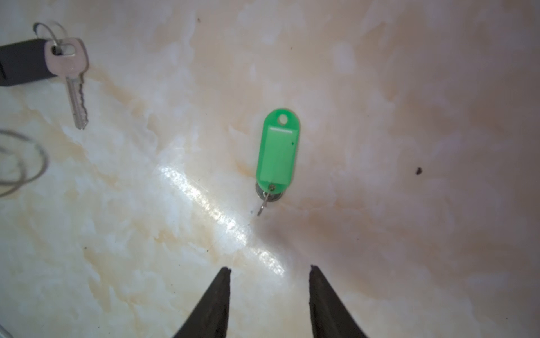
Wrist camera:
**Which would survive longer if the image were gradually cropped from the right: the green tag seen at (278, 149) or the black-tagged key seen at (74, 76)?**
the black-tagged key

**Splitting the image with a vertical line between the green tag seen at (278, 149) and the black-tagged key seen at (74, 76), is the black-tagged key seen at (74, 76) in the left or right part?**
left

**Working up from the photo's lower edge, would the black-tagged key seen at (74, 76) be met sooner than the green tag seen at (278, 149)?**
no

